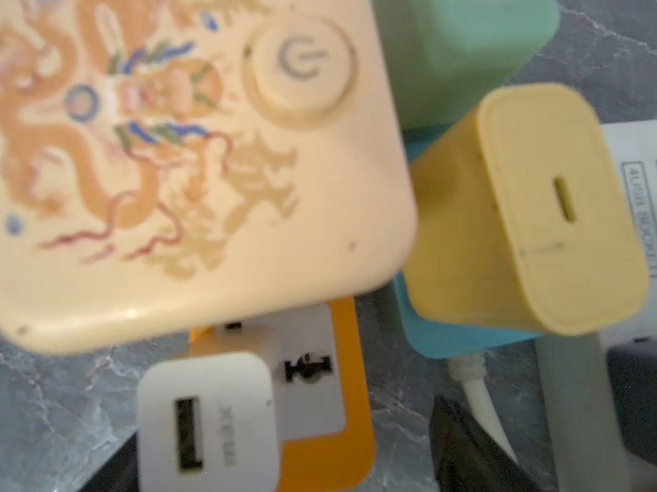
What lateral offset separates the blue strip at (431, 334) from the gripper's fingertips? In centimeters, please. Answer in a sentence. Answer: The left/right gap between the gripper fingers and the blue strip at (431, 334) measures 3.6 centimeters right.
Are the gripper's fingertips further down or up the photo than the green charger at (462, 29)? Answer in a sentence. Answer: In the photo, the gripper's fingertips appear further down.
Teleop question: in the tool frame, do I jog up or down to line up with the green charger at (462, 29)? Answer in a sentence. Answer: In the gripper frame, the vertical direction toward the green charger at (462, 29) is up.
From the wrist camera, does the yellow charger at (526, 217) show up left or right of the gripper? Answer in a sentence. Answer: With the gripper as reference, the yellow charger at (526, 217) sits to the right.
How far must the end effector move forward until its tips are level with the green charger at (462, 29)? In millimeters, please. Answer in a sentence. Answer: The forward distance from the fingertips along the gripper's axis to the green charger at (462, 29) is 12 millimeters.
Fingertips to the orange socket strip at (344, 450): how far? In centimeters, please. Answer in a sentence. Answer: Measured at the fingertips, my distance to the orange socket strip at (344, 450) is 1.1 centimeters.
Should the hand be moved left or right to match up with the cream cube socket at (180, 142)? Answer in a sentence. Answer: In this image, the cream cube socket at (180, 142) sits on the gripper's left.
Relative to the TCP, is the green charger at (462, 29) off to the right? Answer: Yep.
